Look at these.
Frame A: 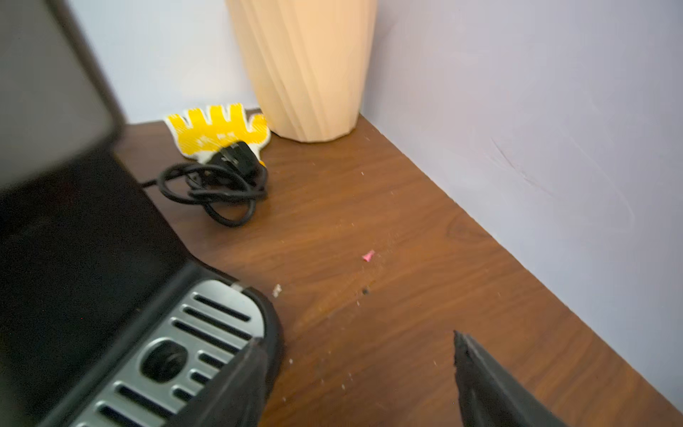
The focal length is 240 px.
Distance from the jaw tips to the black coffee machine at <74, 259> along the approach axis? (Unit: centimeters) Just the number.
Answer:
3.0
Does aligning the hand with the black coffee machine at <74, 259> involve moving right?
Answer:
nope
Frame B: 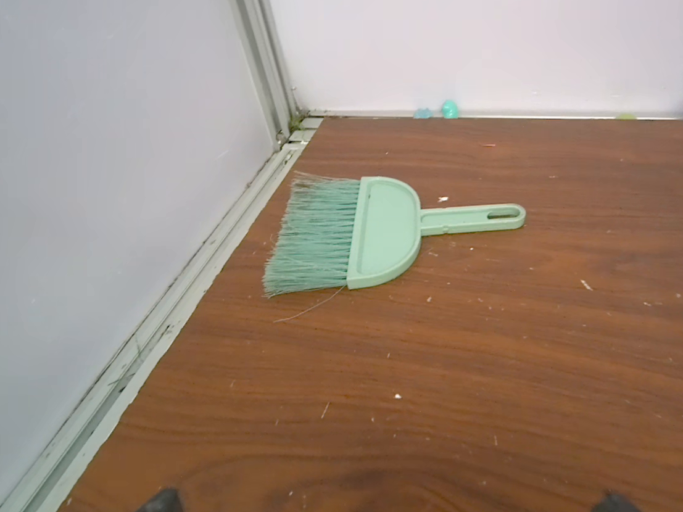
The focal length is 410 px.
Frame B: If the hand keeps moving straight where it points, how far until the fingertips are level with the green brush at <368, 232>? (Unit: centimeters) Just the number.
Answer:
23.8
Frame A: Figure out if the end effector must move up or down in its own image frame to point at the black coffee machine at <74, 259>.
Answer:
up
